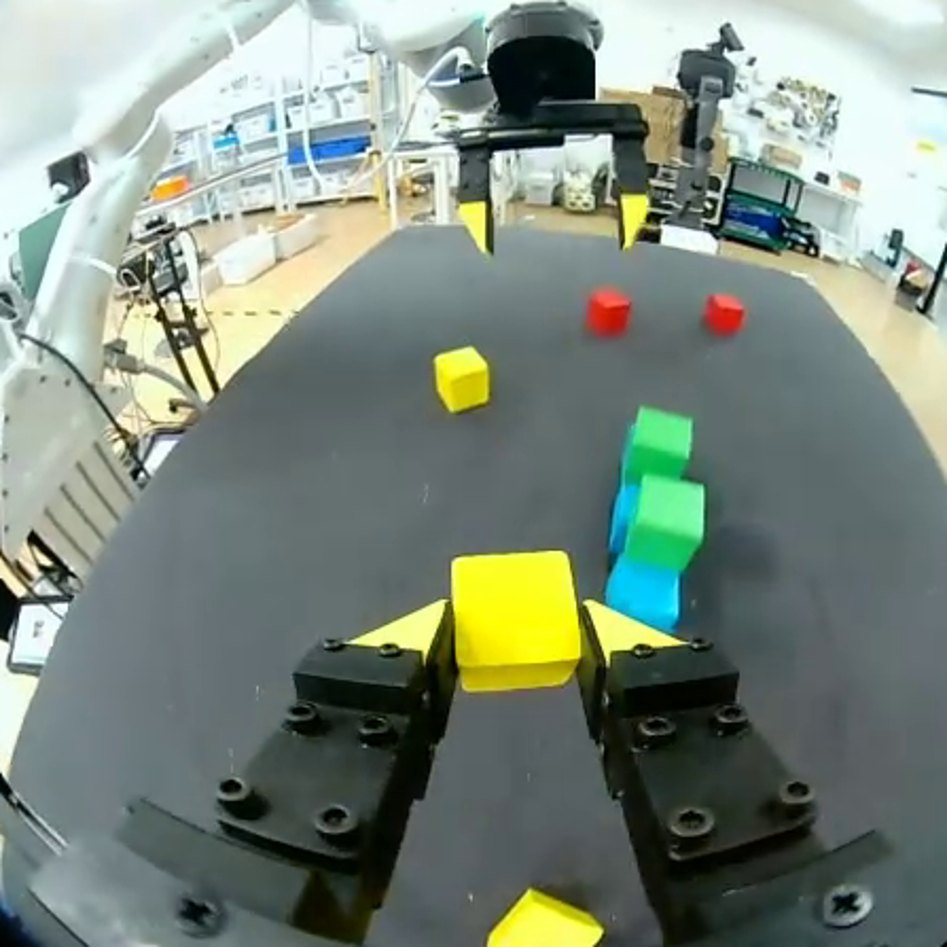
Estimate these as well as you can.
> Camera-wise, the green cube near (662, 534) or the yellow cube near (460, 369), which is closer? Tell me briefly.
Going with the green cube.
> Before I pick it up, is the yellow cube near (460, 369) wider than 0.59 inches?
yes
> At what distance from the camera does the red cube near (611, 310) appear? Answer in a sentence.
Its depth is about 15.4 inches.
